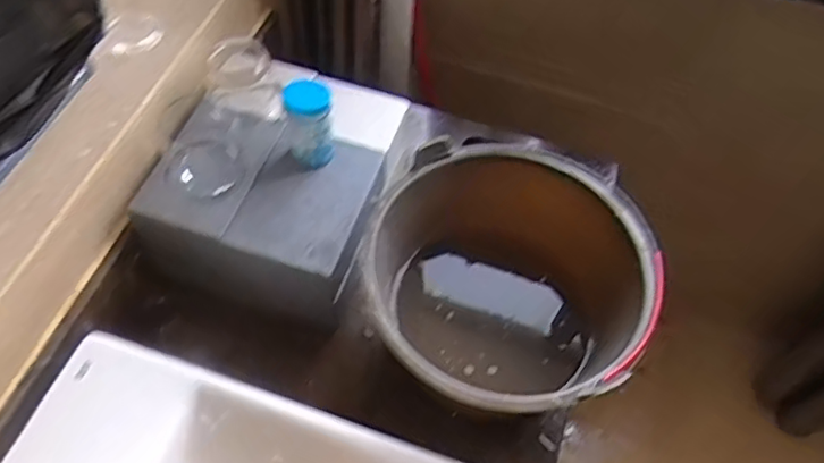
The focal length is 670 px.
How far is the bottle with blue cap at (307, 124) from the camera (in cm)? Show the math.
Opposite edges: (307, 78), (310, 169)
True span: about 9.4 cm
Apparent span = sqrt((310 - 307)^2 + (169 - 78)^2) = 91 px
Distance = focal length * true span / apparent span = 670 * 9.4 / 91 = 69.2 cm
